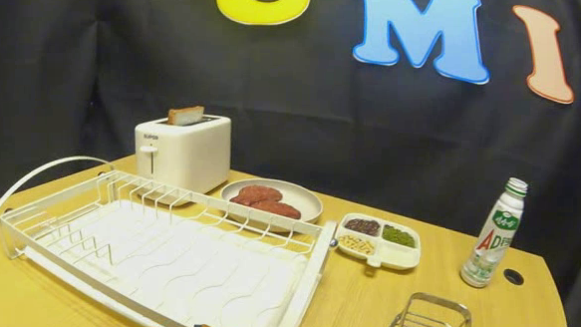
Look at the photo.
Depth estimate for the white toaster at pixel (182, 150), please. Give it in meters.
0.546

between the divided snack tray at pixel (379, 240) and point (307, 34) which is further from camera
point (307, 34)

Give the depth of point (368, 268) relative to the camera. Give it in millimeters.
485

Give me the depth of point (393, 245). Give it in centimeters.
54.9

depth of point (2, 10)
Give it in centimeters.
54.0

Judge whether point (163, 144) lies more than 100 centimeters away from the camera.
nope

